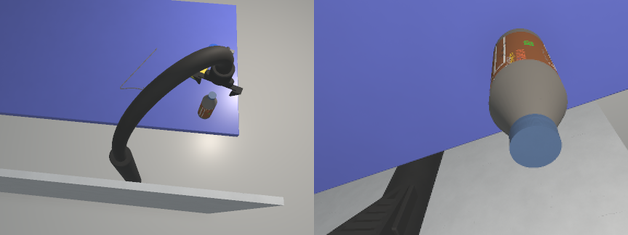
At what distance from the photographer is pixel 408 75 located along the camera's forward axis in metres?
0.316

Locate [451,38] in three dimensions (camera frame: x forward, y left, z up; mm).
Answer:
(290, 17, 80)

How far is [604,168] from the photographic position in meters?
0.540

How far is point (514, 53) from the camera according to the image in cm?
20.6

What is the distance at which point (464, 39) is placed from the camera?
28.8 centimetres

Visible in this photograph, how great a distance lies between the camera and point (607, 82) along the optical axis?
0.289m

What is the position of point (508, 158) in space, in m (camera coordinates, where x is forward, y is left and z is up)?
(0.742, -0.113, -0.121)

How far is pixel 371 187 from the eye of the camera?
96.0 centimetres

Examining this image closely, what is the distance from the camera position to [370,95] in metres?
0.335

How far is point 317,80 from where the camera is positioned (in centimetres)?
33.3

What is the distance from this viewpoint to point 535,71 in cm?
17.0
